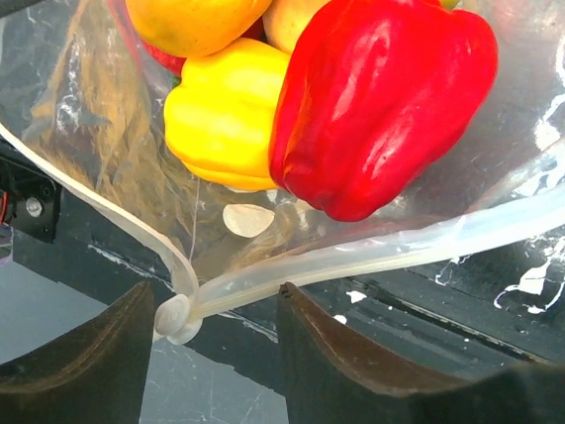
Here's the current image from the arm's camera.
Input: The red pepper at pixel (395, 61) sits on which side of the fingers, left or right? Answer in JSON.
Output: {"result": "right"}
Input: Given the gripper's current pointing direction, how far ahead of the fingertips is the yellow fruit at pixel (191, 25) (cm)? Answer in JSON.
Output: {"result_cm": 10}
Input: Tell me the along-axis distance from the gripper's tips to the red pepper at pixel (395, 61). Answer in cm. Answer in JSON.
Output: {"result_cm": 5}
